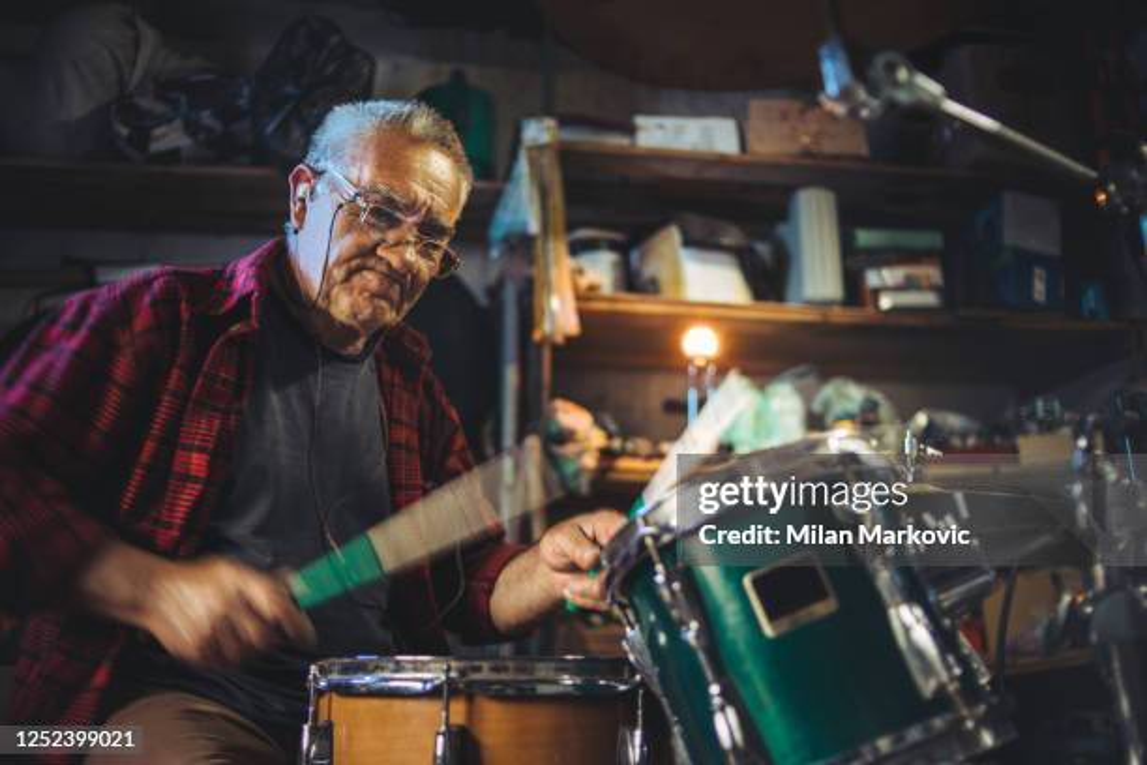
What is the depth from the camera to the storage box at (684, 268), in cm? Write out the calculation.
Edge pixels: (629, 258), (744, 273)
Real size parallel to the image plane: about 34.1 cm
Size in the image = sqrt((744 - 629)^2 + (273 - 258)^2) = 116 px
Focal length: about 940 px
Distance = focal length * real size / size in the image = 940 * 34.1 / 116 = 276.3 cm
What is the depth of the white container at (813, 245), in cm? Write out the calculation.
Edge pixels: (810, 186), (816, 303)
Real size parallel to the image plane: about 35.4 cm
Size in the image = sqrt((816 - 810)^2 + (303 - 186)^2) = 117 px
Distance = focal length * real size / size in the image = 940 * 35.4 / 117 = 284.4 cm
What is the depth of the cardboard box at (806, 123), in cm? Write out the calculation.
Edge pixels: (744, 127), (866, 129)
Real size parallel to the image plane: about 37.6 cm
Size in the image = sqrt((866 - 744)^2 + (129 - 127)^2) = 122 px
Distance = focal length * real size / size in the image = 940 * 37.6 / 122 = 289.7 cm
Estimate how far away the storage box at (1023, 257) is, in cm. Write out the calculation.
Edge pixels: (1017, 191), (1017, 309)
Real size parallel to the image plane: about 36.4 cm
Size in the image = 309 - 191 = 118 px
Distance = focal length * real size / size in the image = 940 * 36.4 / 118 = 290.0 cm
